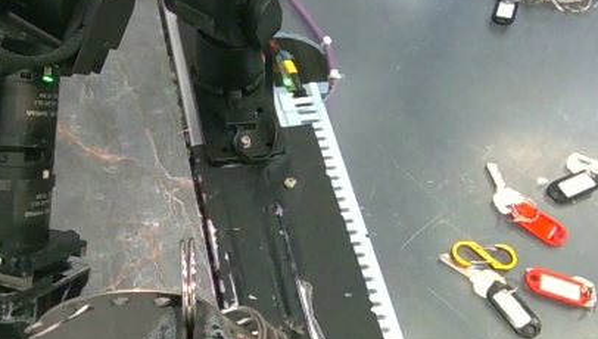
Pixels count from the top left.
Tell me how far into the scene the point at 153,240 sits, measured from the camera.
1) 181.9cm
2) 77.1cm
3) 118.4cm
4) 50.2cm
4) 50.2cm
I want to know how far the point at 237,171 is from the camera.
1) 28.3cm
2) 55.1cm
2) 55.1cm
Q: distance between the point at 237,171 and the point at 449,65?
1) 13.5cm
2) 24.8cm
2) 24.8cm
